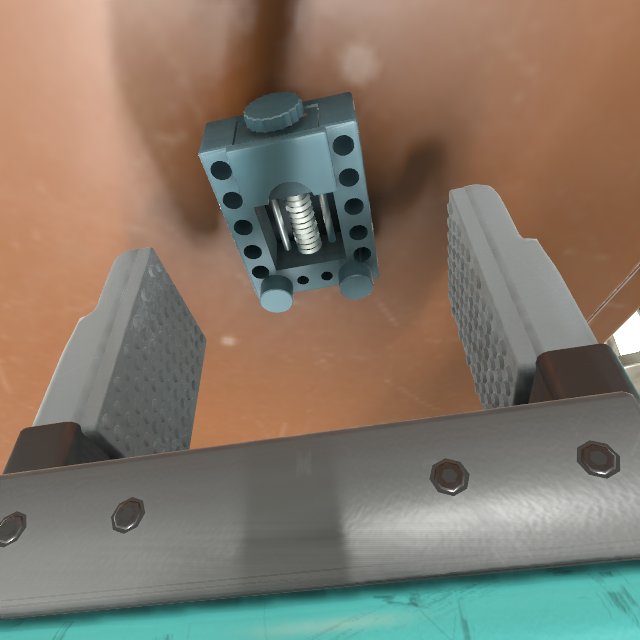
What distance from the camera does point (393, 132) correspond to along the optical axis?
0.466 ft

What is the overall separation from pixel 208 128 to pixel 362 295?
0.067 meters

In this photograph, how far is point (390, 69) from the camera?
129mm

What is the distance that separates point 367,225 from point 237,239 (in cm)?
3.9

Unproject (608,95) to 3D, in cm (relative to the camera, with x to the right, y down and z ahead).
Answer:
(8.1, -6.3, 13.6)

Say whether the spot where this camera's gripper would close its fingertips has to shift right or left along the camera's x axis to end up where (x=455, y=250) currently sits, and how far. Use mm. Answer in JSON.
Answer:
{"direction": "right", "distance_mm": 35}

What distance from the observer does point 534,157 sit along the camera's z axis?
15.0 centimetres

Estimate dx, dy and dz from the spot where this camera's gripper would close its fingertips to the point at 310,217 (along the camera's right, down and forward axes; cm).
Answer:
(-0.1, -1.9, 1.7)

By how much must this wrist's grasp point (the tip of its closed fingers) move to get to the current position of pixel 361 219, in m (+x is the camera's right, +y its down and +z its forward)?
(0.015, -0.017, 0.012)

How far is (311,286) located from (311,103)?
56 mm

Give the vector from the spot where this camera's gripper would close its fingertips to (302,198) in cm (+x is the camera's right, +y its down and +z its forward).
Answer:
(-0.3, -2.3, 1.1)

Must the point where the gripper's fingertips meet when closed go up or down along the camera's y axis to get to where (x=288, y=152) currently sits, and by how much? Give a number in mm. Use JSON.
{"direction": "up", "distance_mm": 30}

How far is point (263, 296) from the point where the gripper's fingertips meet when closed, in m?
0.028

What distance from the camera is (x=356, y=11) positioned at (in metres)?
0.119

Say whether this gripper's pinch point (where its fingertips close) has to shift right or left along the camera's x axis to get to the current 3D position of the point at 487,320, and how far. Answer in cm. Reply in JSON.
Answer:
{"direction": "right", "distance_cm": 3.5}

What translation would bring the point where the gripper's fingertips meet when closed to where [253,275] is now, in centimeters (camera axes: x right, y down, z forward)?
(-1.9, -0.2, 2.6)

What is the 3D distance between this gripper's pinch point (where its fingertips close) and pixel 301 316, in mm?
69

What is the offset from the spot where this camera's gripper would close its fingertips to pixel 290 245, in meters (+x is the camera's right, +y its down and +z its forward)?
(-0.007, -0.012, 0.030)

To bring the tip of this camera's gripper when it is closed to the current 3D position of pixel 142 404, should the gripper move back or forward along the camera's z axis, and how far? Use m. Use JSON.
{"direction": "back", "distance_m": 0.028}

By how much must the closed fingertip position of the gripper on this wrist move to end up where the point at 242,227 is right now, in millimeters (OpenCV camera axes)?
(-21, -16, 17)
